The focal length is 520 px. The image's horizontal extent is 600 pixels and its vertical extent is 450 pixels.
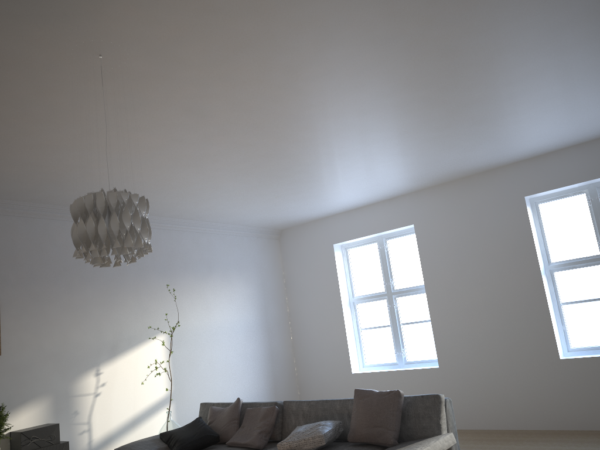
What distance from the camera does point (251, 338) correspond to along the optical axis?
6748 mm

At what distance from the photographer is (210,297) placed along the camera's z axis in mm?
6345

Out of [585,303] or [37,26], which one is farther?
[585,303]

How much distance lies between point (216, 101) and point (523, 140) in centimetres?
311

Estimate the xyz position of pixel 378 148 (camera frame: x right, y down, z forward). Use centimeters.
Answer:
(69, -75, 457)

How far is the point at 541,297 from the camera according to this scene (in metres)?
5.41

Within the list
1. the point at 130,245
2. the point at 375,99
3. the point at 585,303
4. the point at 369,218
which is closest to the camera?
the point at 130,245

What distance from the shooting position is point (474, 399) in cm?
576

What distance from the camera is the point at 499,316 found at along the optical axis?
18.5 ft

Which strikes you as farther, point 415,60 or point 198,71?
point 415,60

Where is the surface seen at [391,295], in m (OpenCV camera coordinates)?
(1.18, 0.80, 6.69)

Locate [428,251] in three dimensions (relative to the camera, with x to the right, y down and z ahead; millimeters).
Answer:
(1536, 220, 6204)

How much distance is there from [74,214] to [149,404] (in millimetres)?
3593

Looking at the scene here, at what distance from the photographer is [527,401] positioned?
17.8 feet

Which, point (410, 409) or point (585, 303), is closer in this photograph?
point (410, 409)

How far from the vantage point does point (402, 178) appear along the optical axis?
566 cm

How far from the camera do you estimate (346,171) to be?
5.14 meters

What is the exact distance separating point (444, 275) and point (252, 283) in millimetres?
2512

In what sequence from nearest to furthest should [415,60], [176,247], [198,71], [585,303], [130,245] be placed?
[130,245] → [198,71] → [415,60] → [585,303] → [176,247]

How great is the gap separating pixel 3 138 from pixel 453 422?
144 inches

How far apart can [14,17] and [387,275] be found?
530cm

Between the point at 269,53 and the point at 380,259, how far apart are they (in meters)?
4.44

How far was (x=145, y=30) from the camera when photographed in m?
2.45
